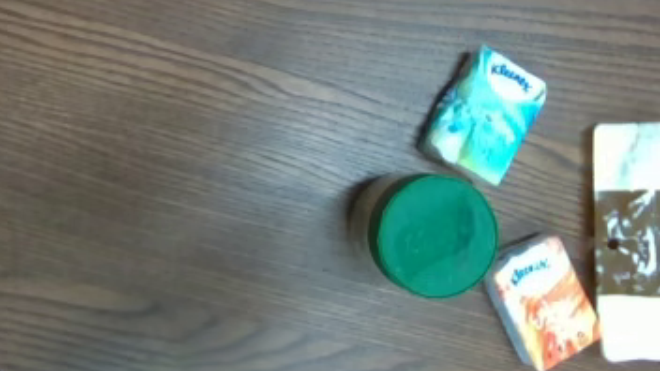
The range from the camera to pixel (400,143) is 16 inches.
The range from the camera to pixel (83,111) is 15 inches.
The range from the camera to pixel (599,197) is 16 inches.
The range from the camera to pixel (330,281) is 16 inches.
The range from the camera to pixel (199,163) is 15 inches.
